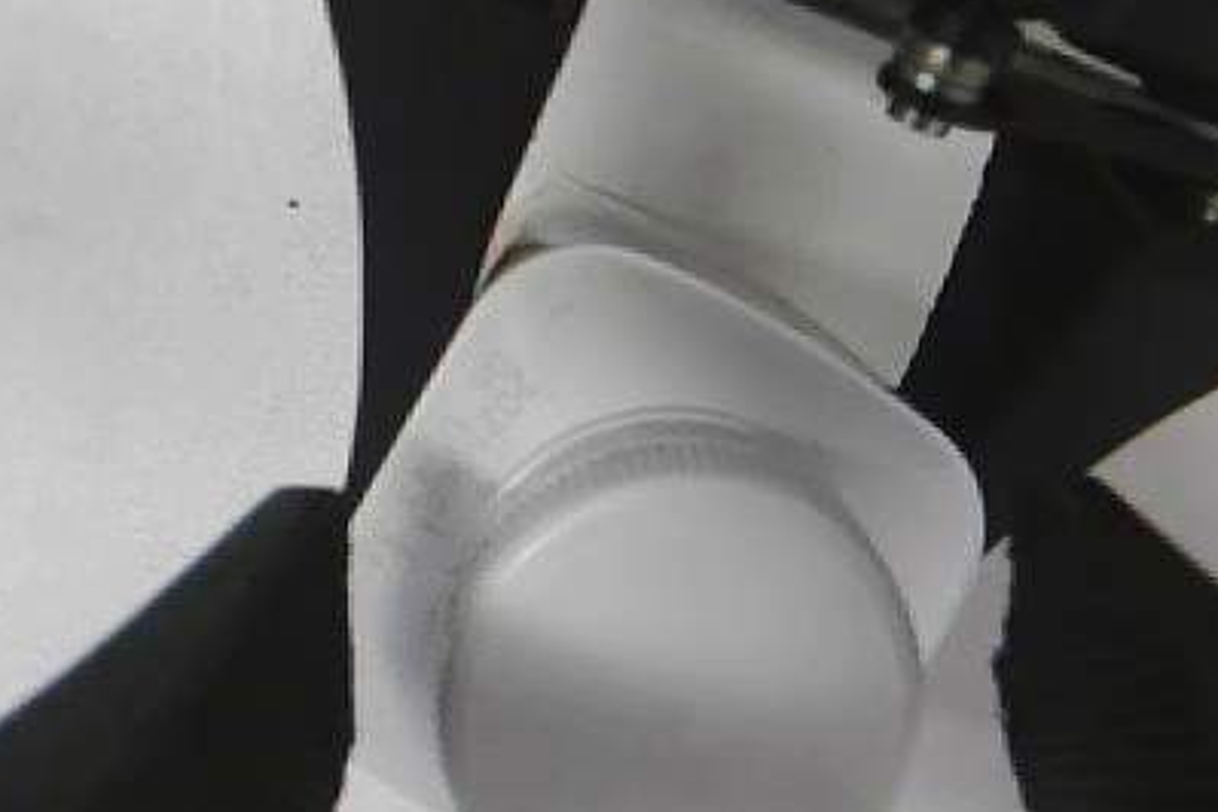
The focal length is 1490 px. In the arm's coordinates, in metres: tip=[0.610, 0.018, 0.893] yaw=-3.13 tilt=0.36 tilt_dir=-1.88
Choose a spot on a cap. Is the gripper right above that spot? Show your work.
Cap: at (682, 676)
Spot straight below the gripper: (687, 601)
Offset right in the image ≈ -0.002 m
Offset up in the image ≈ -0.002 m
Image right, in the arm's axes = (cos(yaw), sin(yaw)) = (cos(-3.13), sin(-3.13)) = (-1.000, -0.012)
Image up, in the arm's axes = (-sin(yaw), cos(yaw)) = (0.012, -1.000)
Move = offset right * image right + offset up * image up = -0.002 * (-1.000, -0.012) + (-0.002) * (0.012, -1.000) = (0.002, 0.002) m
Goal = tip + move = (0.610, 0.018) + (0.002, 0.002) = (0.612, 0.020) m
Distance to move = sqrt(0.002^2 + 0.002^2) = 0.003 m
Lined up (within 0.02 m)? 0.003 < 0.02, so yes
